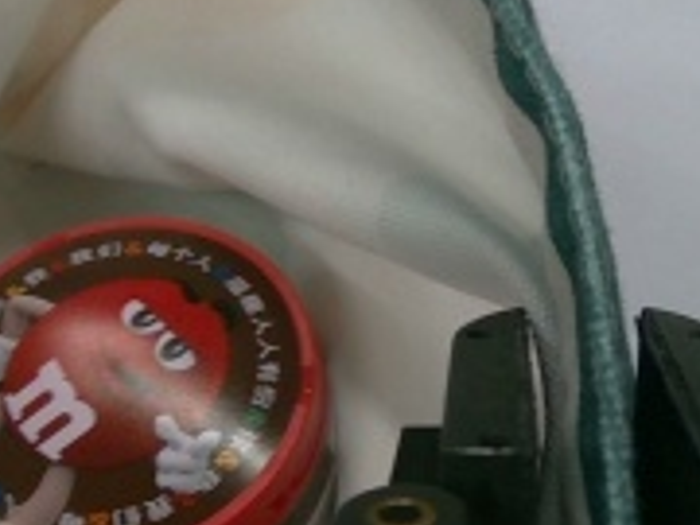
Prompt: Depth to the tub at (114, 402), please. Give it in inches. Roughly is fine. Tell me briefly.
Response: Roughly 5 inches.

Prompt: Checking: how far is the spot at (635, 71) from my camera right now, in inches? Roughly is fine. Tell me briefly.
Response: The spot at (635, 71) sits about 11 inches away.

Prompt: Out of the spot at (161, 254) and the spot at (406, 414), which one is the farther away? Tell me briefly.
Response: I'd go with the spot at (406, 414).

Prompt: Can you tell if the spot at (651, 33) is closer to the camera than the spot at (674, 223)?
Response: no

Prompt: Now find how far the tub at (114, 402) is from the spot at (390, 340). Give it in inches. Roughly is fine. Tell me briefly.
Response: 3 inches

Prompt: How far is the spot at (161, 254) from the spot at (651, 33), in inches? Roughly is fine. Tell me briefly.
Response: Approximately 8 inches.

